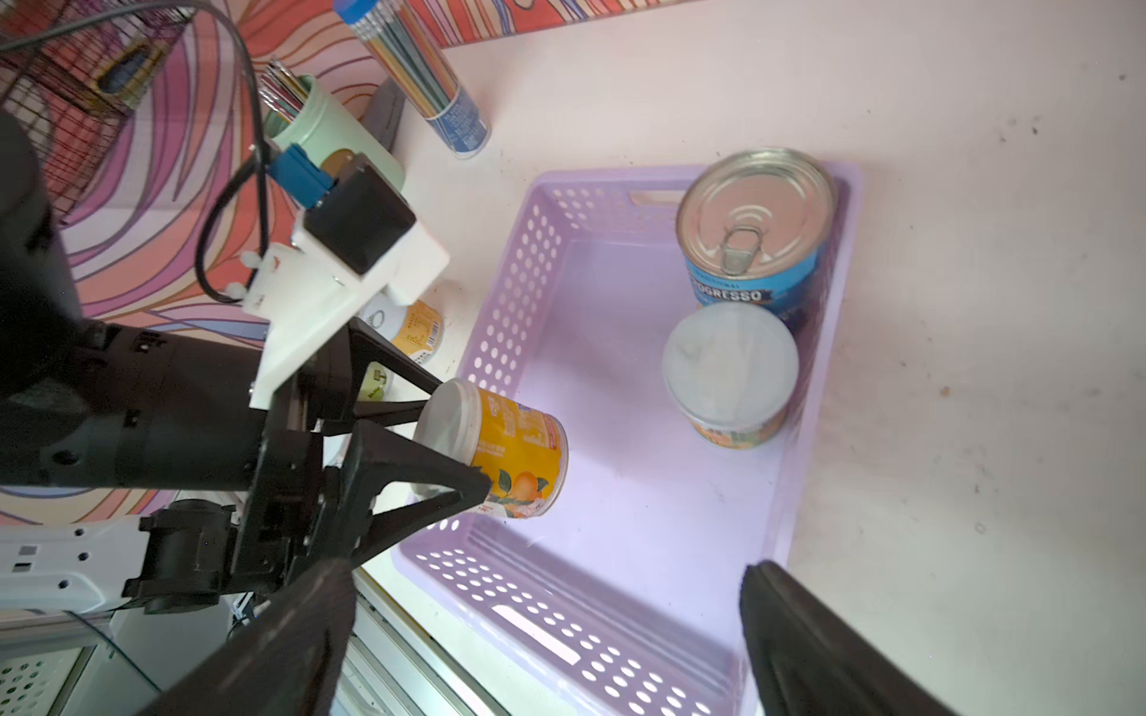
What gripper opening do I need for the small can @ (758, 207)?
about 8.4 cm
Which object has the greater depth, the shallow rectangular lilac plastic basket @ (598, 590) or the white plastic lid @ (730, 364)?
the shallow rectangular lilac plastic basket
